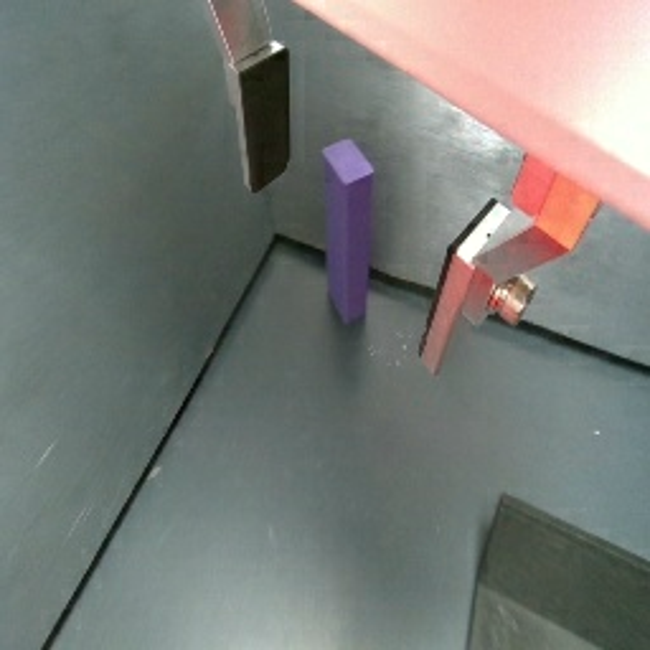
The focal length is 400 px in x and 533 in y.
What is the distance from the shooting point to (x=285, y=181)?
348 mm

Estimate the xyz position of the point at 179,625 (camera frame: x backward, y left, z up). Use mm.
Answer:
(-221, 77, -125)

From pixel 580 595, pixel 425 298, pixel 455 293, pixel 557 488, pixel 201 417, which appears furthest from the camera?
pixel 425 298

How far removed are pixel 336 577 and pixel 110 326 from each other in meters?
0.182

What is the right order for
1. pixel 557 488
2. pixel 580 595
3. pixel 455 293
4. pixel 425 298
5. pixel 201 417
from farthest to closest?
pixel 425 298, pixel 201 417, pixel 557 488, pixel 580 595, pixel 455 293

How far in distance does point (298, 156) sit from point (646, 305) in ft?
0.886

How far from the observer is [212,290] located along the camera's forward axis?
305 millimetres

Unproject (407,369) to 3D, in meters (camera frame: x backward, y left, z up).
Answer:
(-0.291, -0.066, -0.023)

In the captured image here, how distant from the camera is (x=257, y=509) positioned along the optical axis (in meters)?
0.249

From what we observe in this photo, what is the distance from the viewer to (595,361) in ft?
0.936

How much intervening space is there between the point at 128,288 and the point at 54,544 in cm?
12.1

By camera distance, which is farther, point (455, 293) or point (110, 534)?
point (110, 534)

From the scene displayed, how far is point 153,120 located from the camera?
0.292m

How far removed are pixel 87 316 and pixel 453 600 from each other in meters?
0.251

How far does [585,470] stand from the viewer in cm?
24.9

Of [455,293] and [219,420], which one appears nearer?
[455,293]

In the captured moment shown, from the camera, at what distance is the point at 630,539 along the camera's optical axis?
0.229 metres

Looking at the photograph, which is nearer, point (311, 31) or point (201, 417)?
point (201, 417)

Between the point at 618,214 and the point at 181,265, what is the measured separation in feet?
1.010

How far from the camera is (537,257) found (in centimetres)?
9.4

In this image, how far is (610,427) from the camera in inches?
10.29

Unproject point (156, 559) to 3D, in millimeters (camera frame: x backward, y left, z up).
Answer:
(-238, 97, -105)

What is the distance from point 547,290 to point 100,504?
0.317m
